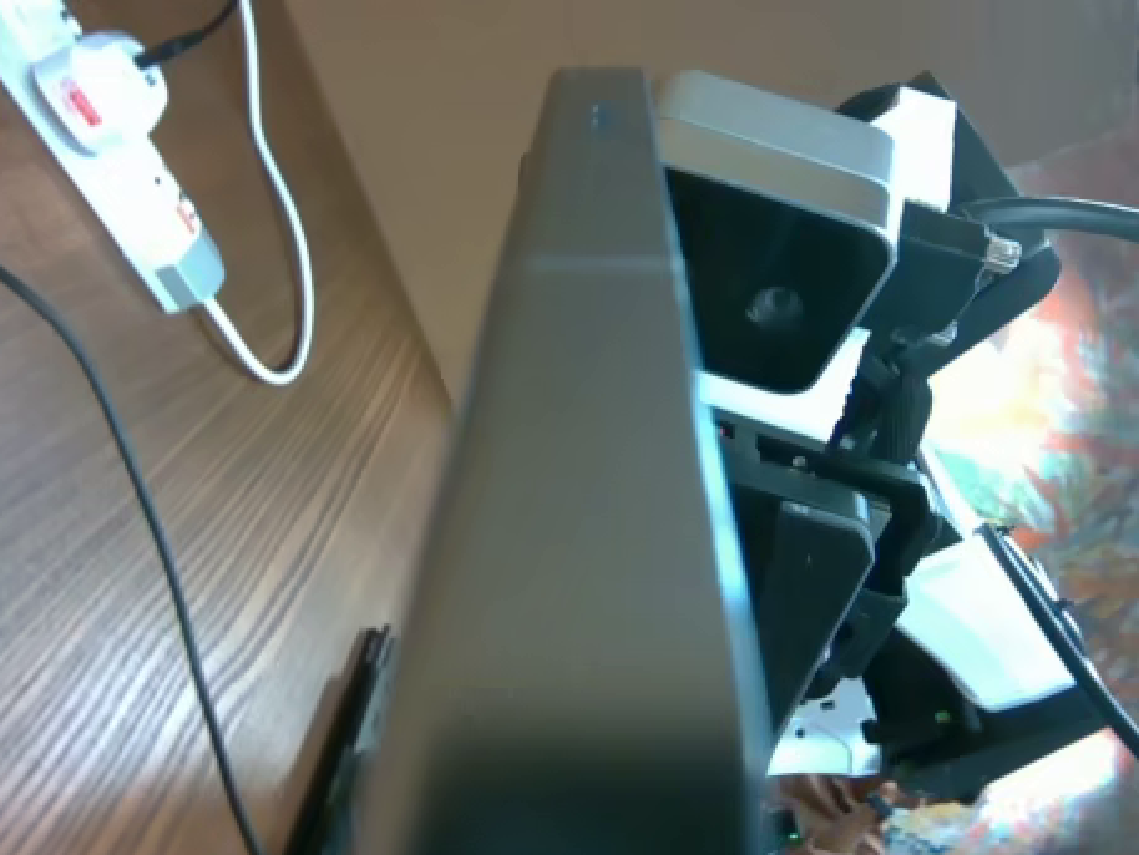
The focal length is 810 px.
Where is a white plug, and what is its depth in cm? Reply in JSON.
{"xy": [105, 95], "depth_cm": 40.8}
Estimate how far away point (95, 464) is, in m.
0.412
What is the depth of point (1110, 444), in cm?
253.7
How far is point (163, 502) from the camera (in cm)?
45.5
